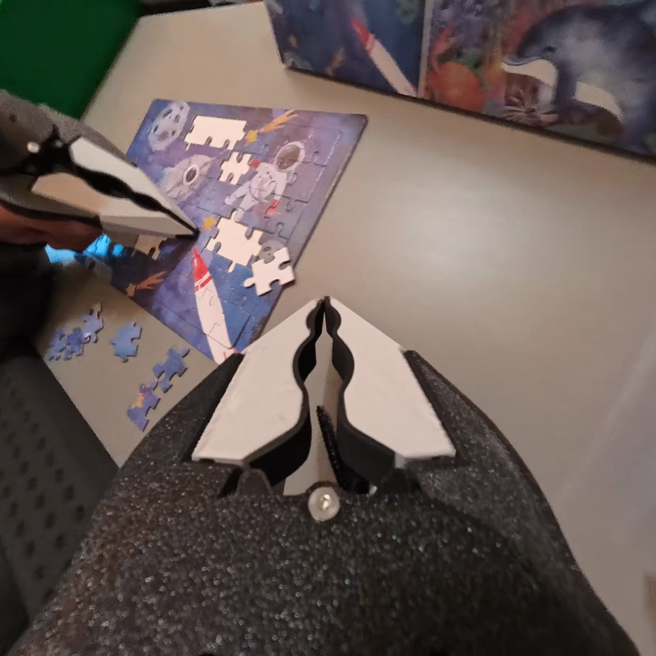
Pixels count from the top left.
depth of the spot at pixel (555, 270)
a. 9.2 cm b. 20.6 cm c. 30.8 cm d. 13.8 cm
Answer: d
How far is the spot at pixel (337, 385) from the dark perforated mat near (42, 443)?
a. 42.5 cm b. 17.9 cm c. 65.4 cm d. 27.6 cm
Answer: d
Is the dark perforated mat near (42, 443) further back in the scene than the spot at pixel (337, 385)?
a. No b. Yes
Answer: b
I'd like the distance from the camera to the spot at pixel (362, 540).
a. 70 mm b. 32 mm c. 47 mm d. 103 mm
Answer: c
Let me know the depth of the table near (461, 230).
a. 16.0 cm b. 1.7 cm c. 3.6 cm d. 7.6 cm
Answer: a
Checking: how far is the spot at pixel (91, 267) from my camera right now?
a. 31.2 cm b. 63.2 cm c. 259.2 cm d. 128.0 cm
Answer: a
